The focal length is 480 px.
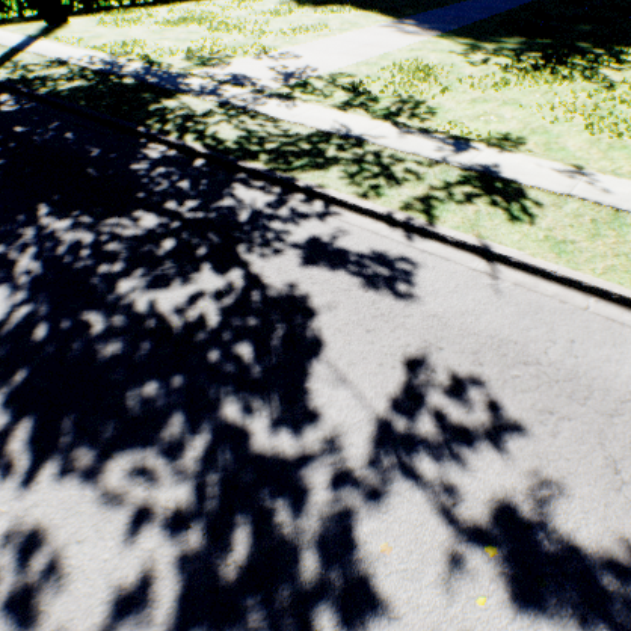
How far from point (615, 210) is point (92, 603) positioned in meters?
7.27

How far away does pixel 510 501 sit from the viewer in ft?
11.8

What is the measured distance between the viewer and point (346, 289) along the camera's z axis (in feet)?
18.4

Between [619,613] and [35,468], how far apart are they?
423cm

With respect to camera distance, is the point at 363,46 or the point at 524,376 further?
the point at 363,46

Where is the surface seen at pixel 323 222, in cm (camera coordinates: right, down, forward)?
(14, -134, 678)

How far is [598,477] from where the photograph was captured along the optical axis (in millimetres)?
3688

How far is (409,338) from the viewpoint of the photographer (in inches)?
195

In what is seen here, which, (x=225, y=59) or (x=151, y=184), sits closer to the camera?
(x=151, y=184)

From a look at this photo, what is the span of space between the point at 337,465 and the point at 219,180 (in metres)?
5.53

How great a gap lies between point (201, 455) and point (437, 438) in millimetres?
1904

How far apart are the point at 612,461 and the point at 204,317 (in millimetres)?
4048

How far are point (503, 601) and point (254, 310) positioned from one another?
3465 millimetres

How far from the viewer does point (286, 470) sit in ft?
13.0

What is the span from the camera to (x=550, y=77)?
39.0 feet

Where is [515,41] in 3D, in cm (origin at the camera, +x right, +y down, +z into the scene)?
(726, -997, 1588)

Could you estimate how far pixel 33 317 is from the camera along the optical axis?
5522mm

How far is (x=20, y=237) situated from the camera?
22.3ft

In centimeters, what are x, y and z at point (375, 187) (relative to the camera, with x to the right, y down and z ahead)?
(94, -200, 729)

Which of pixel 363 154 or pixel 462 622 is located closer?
pixel 462 622

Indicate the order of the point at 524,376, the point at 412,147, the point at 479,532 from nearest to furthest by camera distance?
1. the point at 479,532
2. the point at 524,376
3. the point at 412,147

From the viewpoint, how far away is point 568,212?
649 centimetres

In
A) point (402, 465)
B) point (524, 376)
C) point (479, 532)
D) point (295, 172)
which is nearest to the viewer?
point (479, 532)
